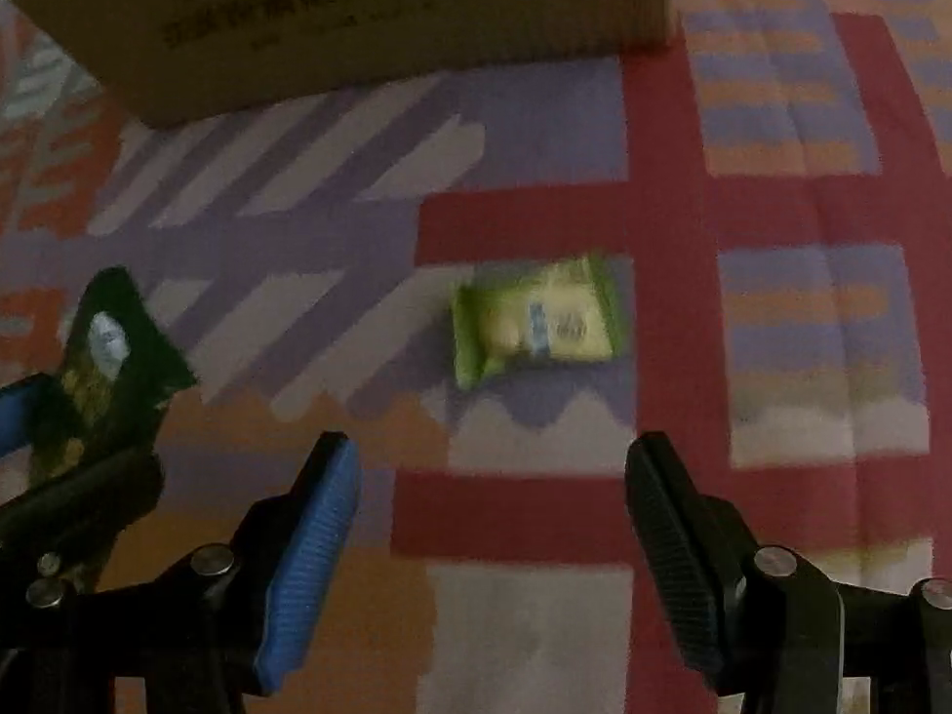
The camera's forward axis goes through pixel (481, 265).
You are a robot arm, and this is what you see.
What would the coordinates of the green packet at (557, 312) be in the camera's reference frame (x forward, y right, z down), in centimeters?

16.3, 1.8, 0.8

